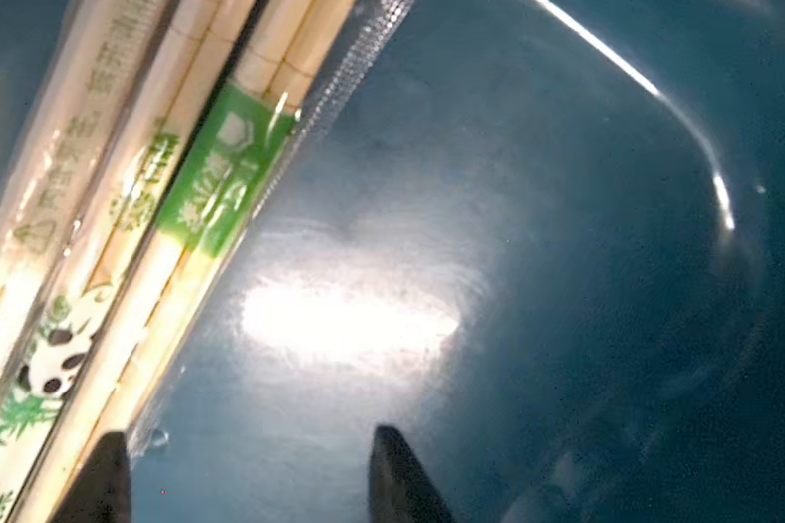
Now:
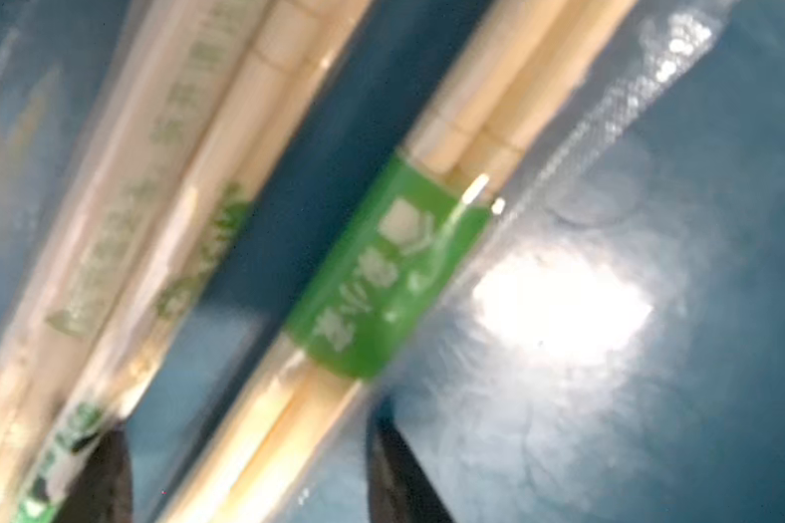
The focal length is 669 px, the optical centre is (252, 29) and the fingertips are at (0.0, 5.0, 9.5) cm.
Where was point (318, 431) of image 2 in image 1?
[194, 299]
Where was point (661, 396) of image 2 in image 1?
[463, 281]
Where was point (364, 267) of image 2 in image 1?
[209, 166]
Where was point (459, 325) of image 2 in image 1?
[308, 228]
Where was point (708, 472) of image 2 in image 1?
[505, 340]
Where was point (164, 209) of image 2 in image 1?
[107, 144]
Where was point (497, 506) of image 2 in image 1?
[359, 383]
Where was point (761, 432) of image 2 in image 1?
[534, 303]
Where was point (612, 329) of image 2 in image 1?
[422, 228]
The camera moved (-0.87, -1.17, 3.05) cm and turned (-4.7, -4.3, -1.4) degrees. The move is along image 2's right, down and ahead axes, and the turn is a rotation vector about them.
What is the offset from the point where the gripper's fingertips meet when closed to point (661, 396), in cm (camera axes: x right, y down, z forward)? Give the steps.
In image 1: (463, 281)
Lens distortion: small
Corrected for the turn = (463, 281) rotated by (4.7, 4.3, 1.4) degrees = (507, 231)
Parallax in y = 231 - 396 = -165 px
Pixels from centre = 231 - 29 = 202 px
Depth = (focal length × move down - pixels from centre × move ahead) / parallax = (669 × (-1.17) - 202 × 3.05) / (-165) = (-782.73 - 616.1) / (-165) = -1398.83 / (-165) = 8.5 cm
Right of the camera ≈ 5.2 cm
Down from the camera ≈ 4.4 cm
From the fingertips = (right, down, depth) - fingertips = (5.2, 4.4, 8.5) - (0.0, 5.0, 9.5) = (5.2, -0.6, -1.0) cm
Between the fingers? no
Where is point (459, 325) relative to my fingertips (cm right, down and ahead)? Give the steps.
In image 1: (308, 228)
Lens distortion: small
Corrected for the turn = (308, 228) rotated by (4.7, 4.3, 1.4) degrees = (353, 173)
Parallax in y = 173 - 325 = -152 px
Pixels from centre = 173 - 29 = 144 px
Depth = (focal length × move down - pixels from centre × move ahead) / parallax = (669 × (-1.17) - 144 × 3.05) / (-152) = (-782.73 - 439.2) / (-152) = -1221.93 / (-152) = 8.0 cm
Right of the camera ≈ 2.5 cm
Down from the camera ≈ 3.3 cm
From the fingertips = (right, down, depth) - fingertips = (2.5, 3.3, 8.0) - (0.0, 5.0, 9.5) = (2.5, -1.7, -1.5) cm
Between the fingers? no
